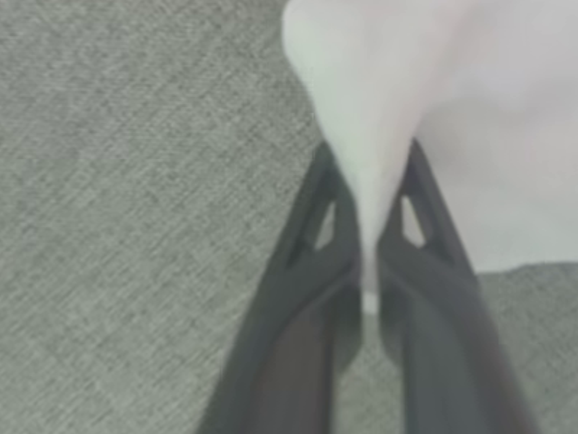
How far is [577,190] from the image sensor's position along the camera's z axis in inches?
4.78

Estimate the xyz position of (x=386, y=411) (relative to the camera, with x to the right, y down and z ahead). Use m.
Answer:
(0.019, 0.037, 0.141)

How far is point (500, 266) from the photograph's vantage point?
5.15 inches

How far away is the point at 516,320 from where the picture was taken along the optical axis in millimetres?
135

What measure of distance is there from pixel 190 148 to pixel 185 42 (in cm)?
2.1

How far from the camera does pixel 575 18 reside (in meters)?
0.11

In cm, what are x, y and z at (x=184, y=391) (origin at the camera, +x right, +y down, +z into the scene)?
(-2.1, 3.5, 15.8)

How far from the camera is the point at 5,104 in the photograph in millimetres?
152

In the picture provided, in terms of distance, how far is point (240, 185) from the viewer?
0.14 meters

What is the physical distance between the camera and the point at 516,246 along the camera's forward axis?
12.9 centimetres

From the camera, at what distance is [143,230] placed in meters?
0.15

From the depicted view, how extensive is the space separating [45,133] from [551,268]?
0.10m

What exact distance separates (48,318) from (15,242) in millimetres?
18

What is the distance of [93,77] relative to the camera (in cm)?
14.5

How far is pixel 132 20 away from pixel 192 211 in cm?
3.9

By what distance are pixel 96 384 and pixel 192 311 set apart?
0.092ft

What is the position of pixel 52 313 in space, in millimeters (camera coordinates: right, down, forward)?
(-49, 19, 161)
